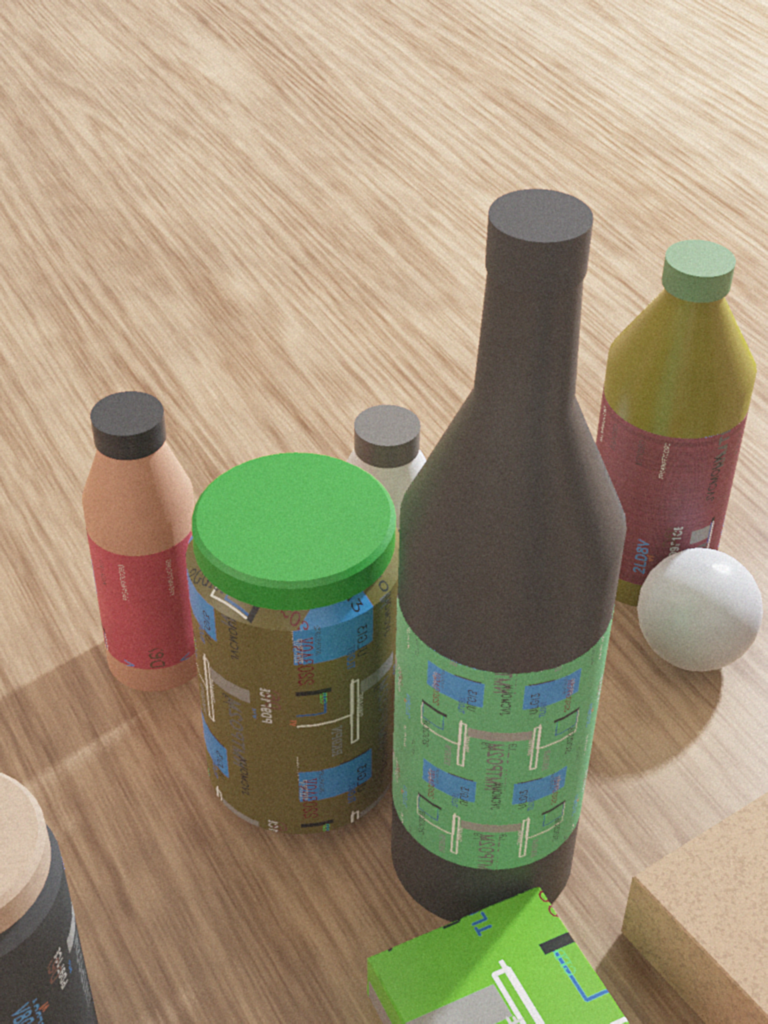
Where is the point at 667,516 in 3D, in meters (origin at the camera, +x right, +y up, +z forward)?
(0.132, -0.002, 0.688)

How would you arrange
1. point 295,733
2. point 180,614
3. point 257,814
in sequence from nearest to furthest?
point 295,733, point 257,814, point 180,614

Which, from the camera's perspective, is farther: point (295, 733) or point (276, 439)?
point (276, 439)

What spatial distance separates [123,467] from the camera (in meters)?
0.608

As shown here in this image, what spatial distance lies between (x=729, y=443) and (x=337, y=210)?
1.408 feet

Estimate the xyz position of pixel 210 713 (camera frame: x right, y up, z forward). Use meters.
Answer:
(-0.070, -0.081, 0.596)

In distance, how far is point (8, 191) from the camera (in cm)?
102.7

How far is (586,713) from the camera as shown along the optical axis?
52.8 centimetres

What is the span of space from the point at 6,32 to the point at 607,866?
91.0cm

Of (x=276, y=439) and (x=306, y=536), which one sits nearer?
(x=306, y=536)

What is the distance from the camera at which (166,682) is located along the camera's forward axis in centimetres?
68.1

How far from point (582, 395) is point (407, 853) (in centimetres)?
35.4

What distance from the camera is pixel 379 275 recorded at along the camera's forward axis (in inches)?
37.49

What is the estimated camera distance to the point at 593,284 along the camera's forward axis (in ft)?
3.108

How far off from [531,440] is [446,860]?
0.195 meters

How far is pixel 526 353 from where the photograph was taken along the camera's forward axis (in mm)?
435

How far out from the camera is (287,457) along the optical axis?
0.580m
